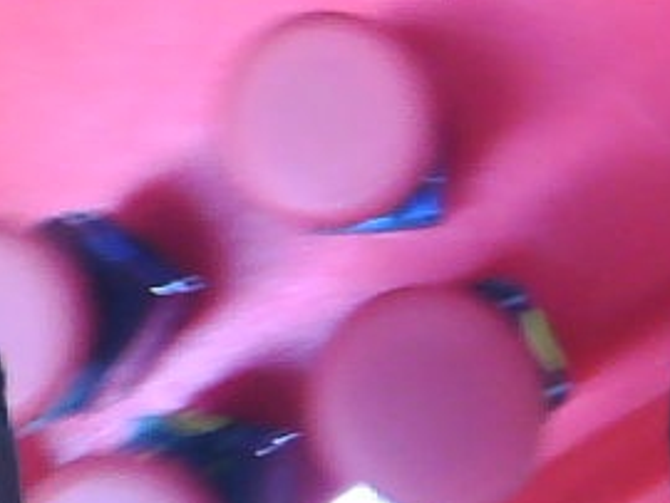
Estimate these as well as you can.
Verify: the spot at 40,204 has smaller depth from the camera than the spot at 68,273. No.
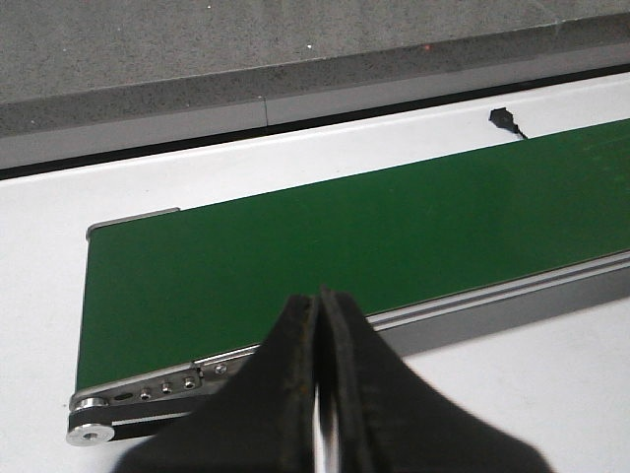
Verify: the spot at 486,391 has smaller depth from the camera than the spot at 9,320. Yes.
